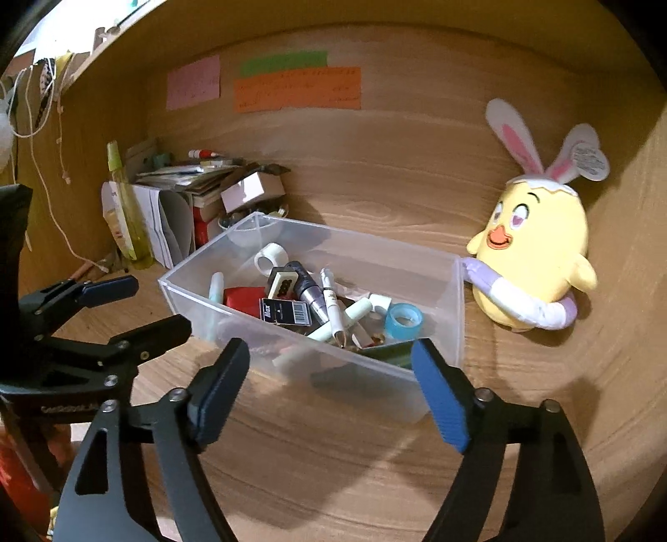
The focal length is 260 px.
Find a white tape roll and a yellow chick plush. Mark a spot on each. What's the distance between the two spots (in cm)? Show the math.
White tape roll: pixel (270, 259), depth ~ 30.8 cm
Yellow chick plush: pixel (538, 246), depth ~ 18.4 cm
Gap across the image ~ 27.1 cm
Depth gap = 30.8 - 18.4 = 12.4 cm
Straight-line distance = sqrt(gap across the image**2 + depth gap**2) = sqrt(27.1**2 + 12.4**2) = 29.8 cm
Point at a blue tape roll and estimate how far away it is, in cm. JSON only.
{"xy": [403, 320], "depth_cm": 26.1}
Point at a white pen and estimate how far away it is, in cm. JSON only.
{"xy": [331, 307], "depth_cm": 25.3}
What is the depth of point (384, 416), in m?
0.187
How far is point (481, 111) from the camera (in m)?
0.239
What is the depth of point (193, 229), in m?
0.356
